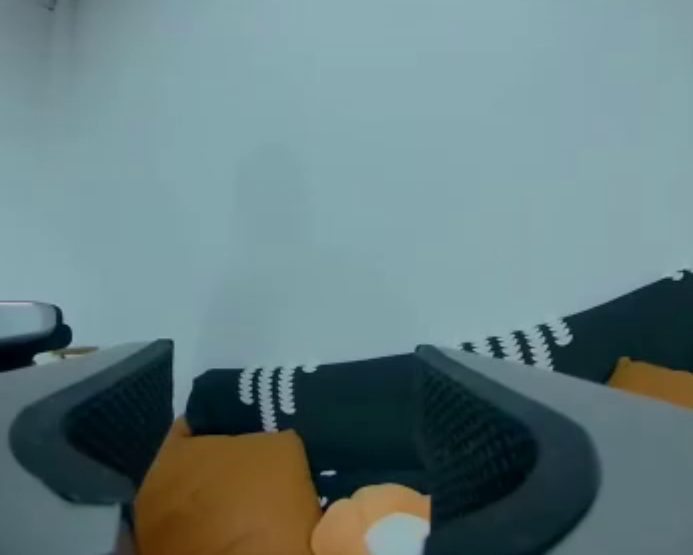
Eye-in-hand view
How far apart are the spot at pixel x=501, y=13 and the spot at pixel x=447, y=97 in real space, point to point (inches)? 10.8 inches
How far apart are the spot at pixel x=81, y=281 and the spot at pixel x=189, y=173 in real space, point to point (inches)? 27.9 inches
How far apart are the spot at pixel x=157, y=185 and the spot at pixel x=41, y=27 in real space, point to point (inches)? 44.9 inches
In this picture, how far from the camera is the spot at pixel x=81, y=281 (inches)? 37.1 inches
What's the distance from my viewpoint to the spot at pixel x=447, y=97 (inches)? 24.0 inches
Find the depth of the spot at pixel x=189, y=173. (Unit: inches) 30.0 inches
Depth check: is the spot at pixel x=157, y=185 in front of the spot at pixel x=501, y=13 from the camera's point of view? no
